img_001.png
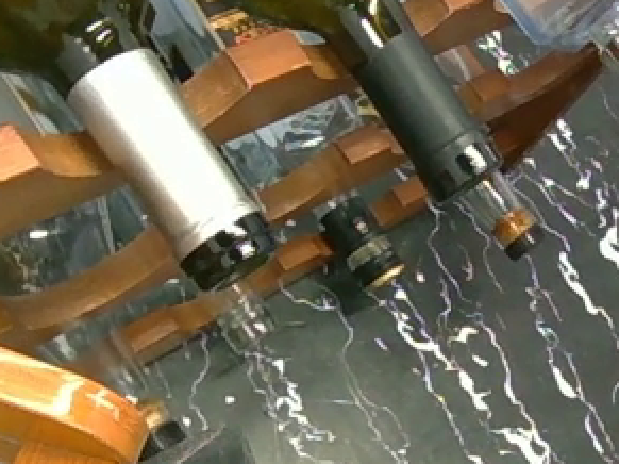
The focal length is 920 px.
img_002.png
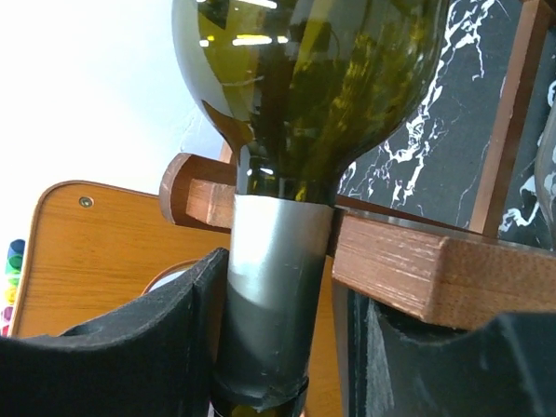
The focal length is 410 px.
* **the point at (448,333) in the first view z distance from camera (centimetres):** 60
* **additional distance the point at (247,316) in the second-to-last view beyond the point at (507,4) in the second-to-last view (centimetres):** 17
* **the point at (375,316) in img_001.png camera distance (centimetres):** 59
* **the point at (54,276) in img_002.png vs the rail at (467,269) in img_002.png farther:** point at (54,276) in img_002.png
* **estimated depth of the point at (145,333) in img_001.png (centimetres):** 50
